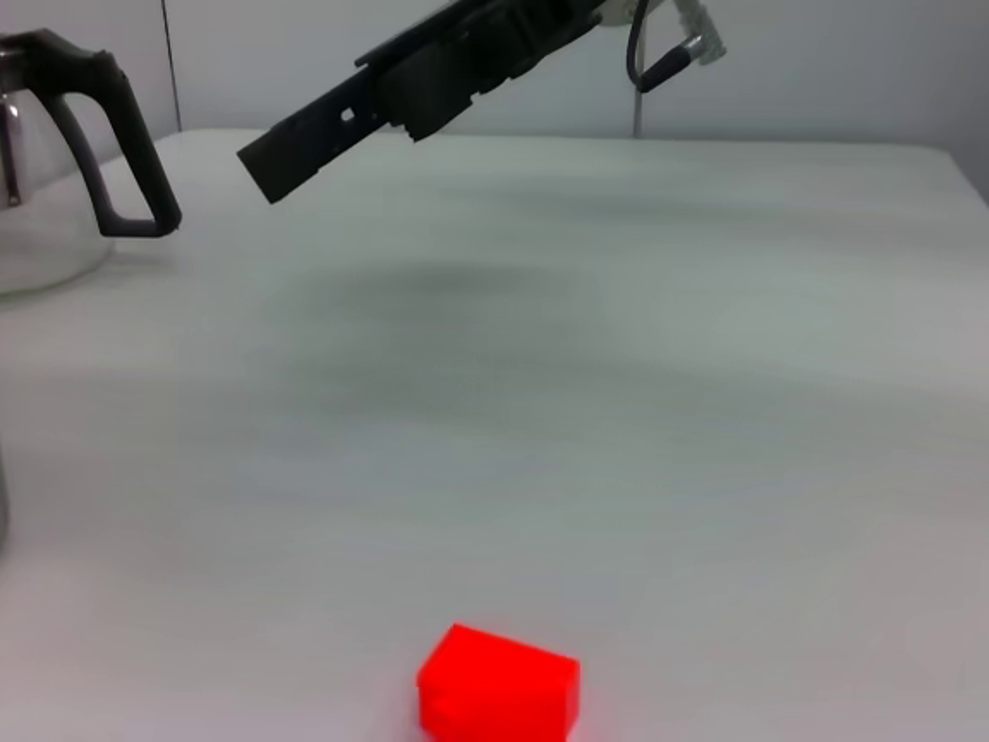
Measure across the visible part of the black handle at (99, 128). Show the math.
Actual size ~ 10.7 cm
Opposite edges: (50, 31), (155, 236)
Size in the image = sqrt((155 - 50)**2 + (236 - 31)**2) = 230 px
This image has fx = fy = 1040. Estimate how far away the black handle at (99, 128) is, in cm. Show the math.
Depth = focal length * actual size / size in the image = 1040 * 10.7 / 230 = 48.4 cm
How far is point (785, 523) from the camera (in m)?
0.31
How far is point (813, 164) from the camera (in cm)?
70.8
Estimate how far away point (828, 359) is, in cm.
41.9
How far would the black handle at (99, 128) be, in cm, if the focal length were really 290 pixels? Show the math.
Depth = focal length * actual size / size in the image = 290 * 10.7 / 230 = 13.5 cm
